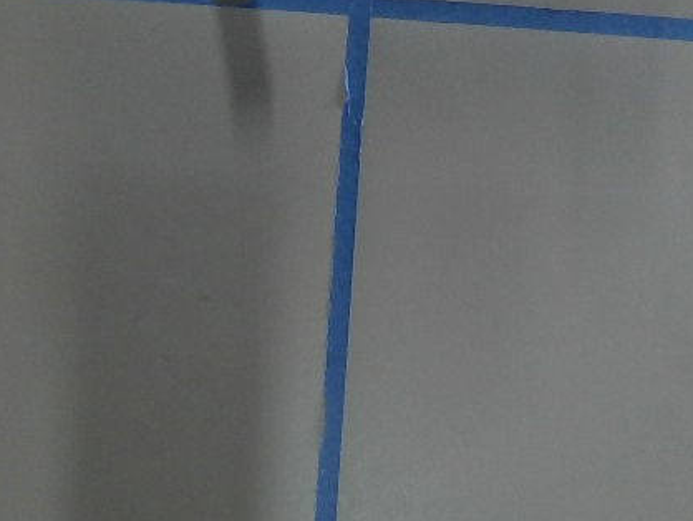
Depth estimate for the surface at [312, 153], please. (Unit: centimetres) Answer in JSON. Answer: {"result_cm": 35.5}
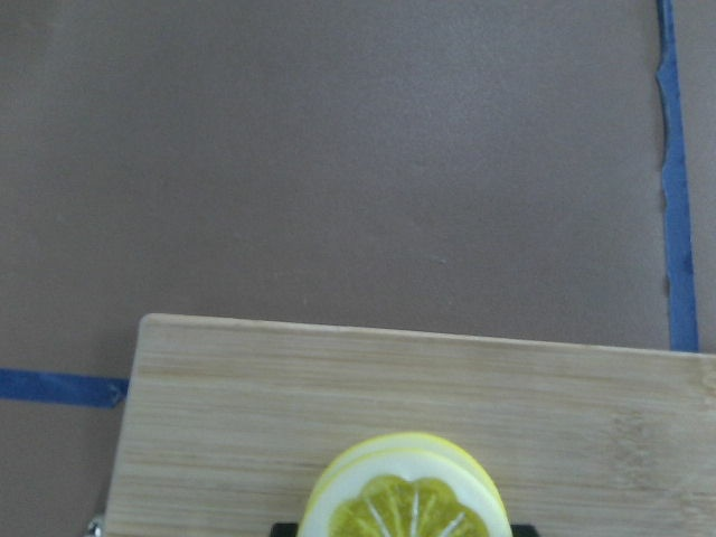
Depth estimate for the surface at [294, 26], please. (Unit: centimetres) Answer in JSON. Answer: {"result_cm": 21.9}
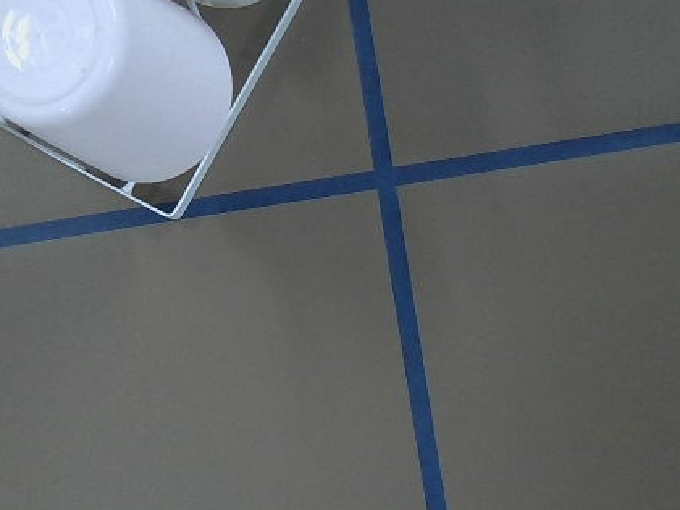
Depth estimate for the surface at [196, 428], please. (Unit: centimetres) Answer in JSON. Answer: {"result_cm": 38.3}
